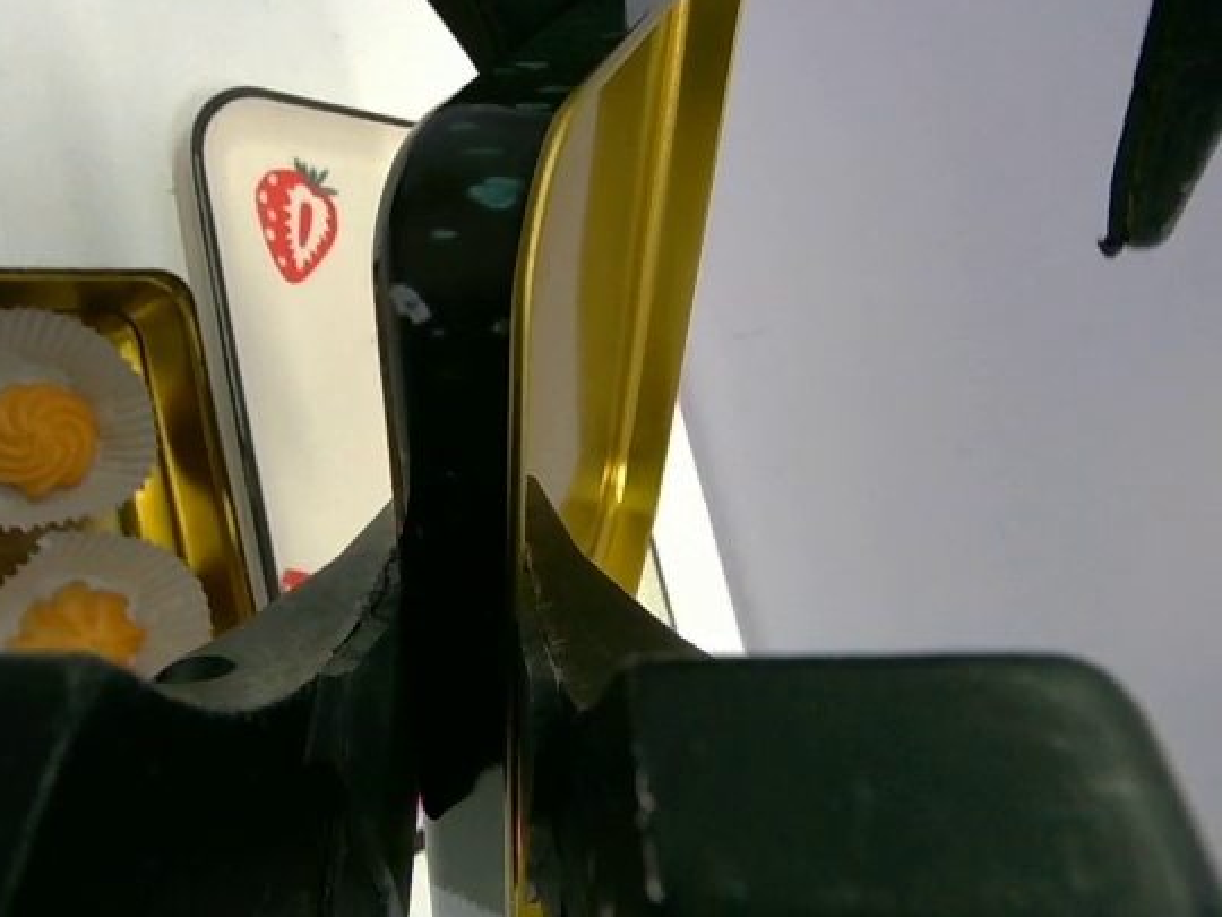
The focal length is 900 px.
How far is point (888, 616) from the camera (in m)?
0.552
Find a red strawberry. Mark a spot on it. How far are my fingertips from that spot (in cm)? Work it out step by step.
Where the fingertips would meet: at (469, 498), depth ≈ 14.9 cm
Red strawberry: at (295, 195), depth ≈ 44.2 cm
Forward = object depth − fingertip depth = 44.2 − 14.9 = 29.3 cm
Right of the fingertips ≈ -9.7 cm
Down from the fingertips ≈ -11.1 cm
Distance = √(forward² + right² + down²) = √(29.3² + (-9.7)² + (-11.1)²) = 32.8 cm
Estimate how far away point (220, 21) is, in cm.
44.1
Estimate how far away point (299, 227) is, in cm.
43.9
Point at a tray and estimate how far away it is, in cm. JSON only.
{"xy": [143, 309], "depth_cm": 33.4}
